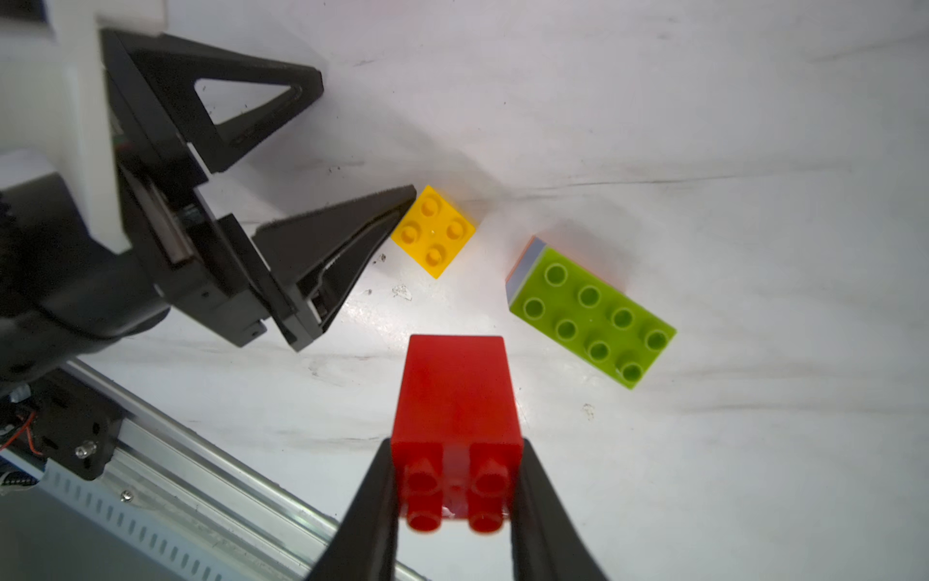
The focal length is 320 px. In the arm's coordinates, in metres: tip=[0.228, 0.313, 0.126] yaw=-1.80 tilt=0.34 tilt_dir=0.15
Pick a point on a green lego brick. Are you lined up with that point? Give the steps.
Green lego brick: at (585, 315)
Where the gripper would land: (455, 463)
Error right in the image ≈ 0.048 m
Error up in the image ≈ 0.030 m
Image right, in the arm's axes = (cos(yaw), sin(yaw)) = (cos(-1.80), sin(-1.80)) = (-0.227, -0.974)
Image up, in the arm's axes = (-sin(yaw), cos(yaw)) = (0.974, -0.227)
Move = error right × image right + error up × image up = 0.048 × (-0.227, -0.974) + 0.030 × (0.974, -0.227) = (0.018, -0.054) m
Goal = tip + move = (0.228, 0.313) + (0.018, -0.054) = (0.246, 0.259) m
Length of the move = √(0.018² + (-0.054)²) = 0.057 m
Lined up (within 0.02 m)? 0.057 ≥ 0.02, so no
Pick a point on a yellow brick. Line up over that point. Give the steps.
Yellow brick: at (433, 231)
Where the gripper would land: (455, 463)
Error right in the image ≈ -0.021 m
Error up in the image ≈ 0.062 m
Image right, in the arm's axes = (cos(yaw), sin(yaw)) = (cos(-1.80), sin(-1.80)) = (-0.227, -0.974)
Image up, in the arm's axes = (-sin(yaw), cos(yaw)) = (0.974, -0.227)
Move = error right × image right + error up × image up = -0.021 × (-0.227, -0.974) + 0.062 × (0.974, -0.227) = (0.065, 0.006) m
Goal = tip + move = (0.228, 0.313) + (0.065, 0.006) = (0.293, 0.319) m
Length of the move = √(0.065² + 0.006²) = 0.065 m
Lined up already (within 0.02 m)? 0.065 ≥ 0.02, so no
